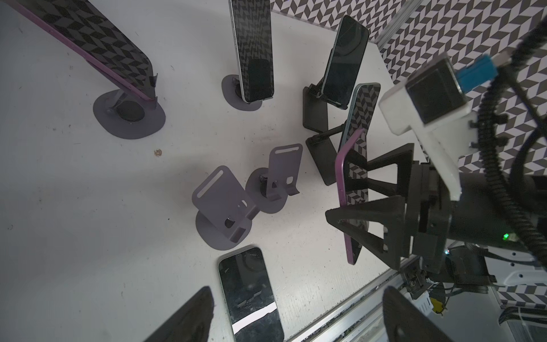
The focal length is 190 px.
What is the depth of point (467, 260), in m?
0.386
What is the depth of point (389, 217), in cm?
15.1
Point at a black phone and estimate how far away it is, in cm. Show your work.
Location: (253, 312)
Opposite edges: (226, 305), (272, 293)
Size in the image = √((272 − 226)² + (305 − 293)²) = 48 px
Real size ≈ 7.2 cm
Distance = focal length × real size / size in the image = 190 × 7.2 / 48 = 28.5 cm
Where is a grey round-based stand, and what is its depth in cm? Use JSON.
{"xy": [232, 99], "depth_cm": 39.4}
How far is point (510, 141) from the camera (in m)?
0.543
